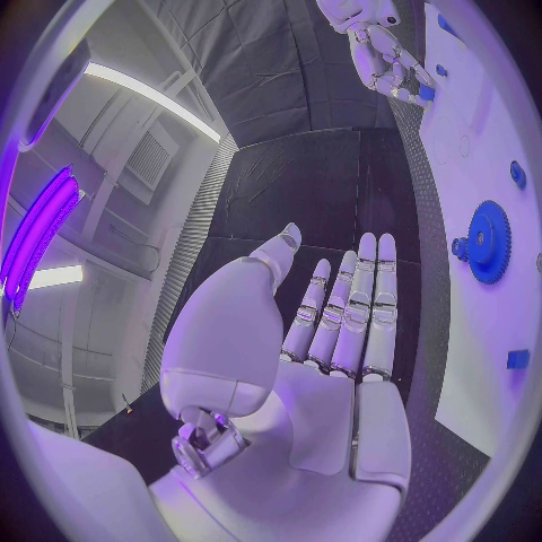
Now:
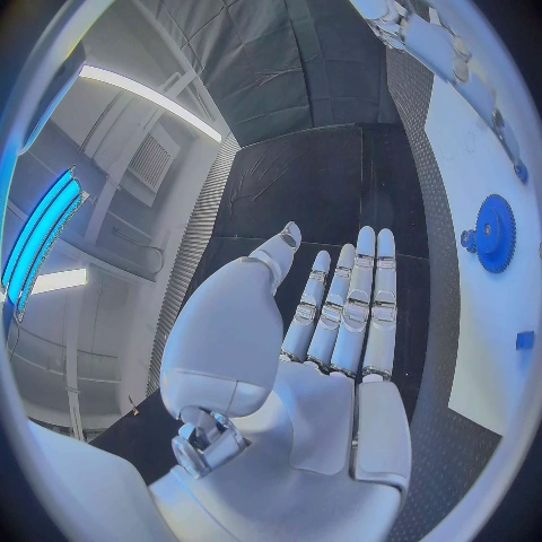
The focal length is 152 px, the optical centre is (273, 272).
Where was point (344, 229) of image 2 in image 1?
[342, 232]
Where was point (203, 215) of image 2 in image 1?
[200, 214]
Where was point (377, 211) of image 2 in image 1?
[373, 215]
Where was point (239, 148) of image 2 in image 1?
[237, 149]
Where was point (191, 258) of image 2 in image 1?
[187, 257]
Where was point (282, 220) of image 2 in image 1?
[280, 222]
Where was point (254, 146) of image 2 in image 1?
[252, 147]
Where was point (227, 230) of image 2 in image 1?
[223, 231]
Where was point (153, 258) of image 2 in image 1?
[149, 256]
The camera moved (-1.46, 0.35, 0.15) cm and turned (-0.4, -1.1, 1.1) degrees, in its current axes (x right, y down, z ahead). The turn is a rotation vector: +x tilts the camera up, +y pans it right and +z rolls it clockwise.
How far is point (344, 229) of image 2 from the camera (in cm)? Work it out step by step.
Same point in image 1: (342, 232)
Lens distortion: too large to triangulate
Estimated depth ≈ 64.9 cm
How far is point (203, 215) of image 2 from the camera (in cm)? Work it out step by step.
Same point in image 1: (200, 214)
Lens distortion: too large to triangulate
Estimated depth ≈ 133.2 cm
